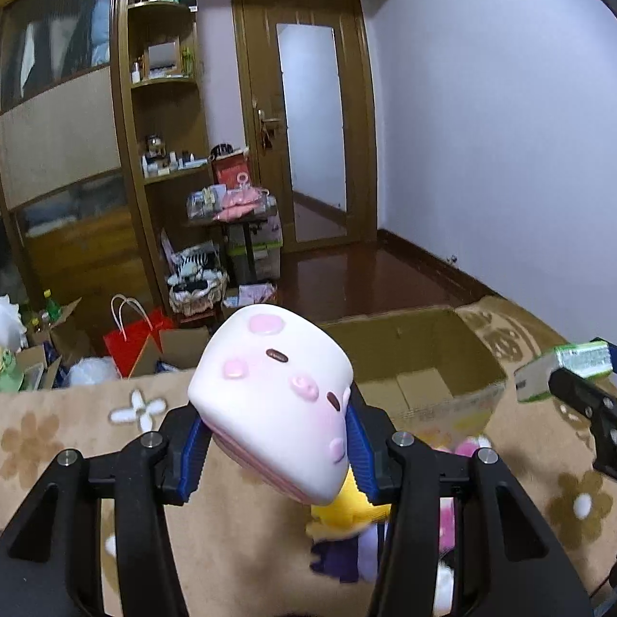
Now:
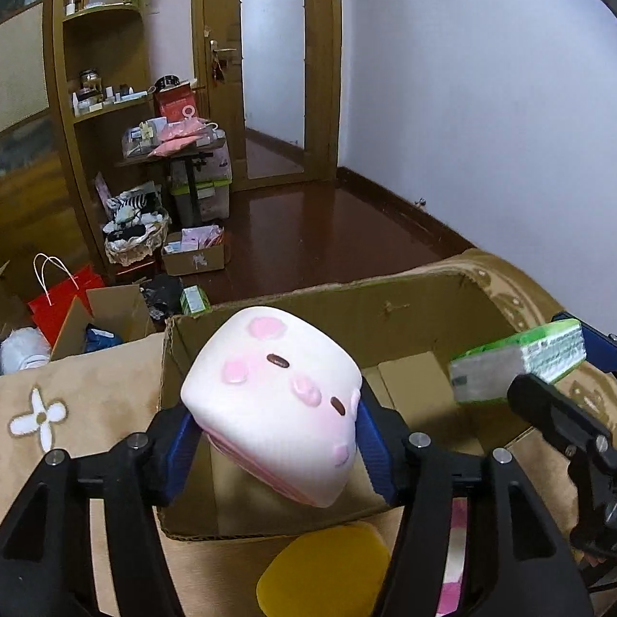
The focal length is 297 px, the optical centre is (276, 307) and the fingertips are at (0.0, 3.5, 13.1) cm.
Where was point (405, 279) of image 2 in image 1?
[416, 313]
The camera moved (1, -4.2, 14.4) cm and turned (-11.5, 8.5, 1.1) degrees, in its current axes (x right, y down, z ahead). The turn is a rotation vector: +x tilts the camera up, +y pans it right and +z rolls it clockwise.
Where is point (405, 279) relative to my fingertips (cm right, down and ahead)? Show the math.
Match in image 1: (416, 313)
Lens distortion: too large to triangulate
Depth ≈ 21.0 cm
Right of the camera ≈ 9.7 cm
Down from the camera ≈ -2.1 cm
Offset = (right, down, depth) - fingertips = (9.7, -2.1, 21.0) - (0.0, 3.5, 13.1) = (9.7, -5.6, 7.9) cm
Is that point where the fingertips would close? no
